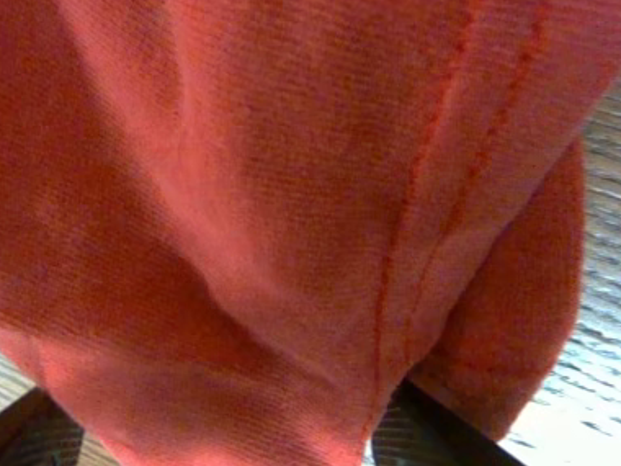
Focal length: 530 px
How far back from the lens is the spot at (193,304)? 77 millimetres
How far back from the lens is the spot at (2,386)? 117 millimetres
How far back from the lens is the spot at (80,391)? 79 millimetres
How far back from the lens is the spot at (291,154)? 62 millimetres
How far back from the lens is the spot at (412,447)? 82 millimetres
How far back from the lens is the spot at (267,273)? 70 millimetres
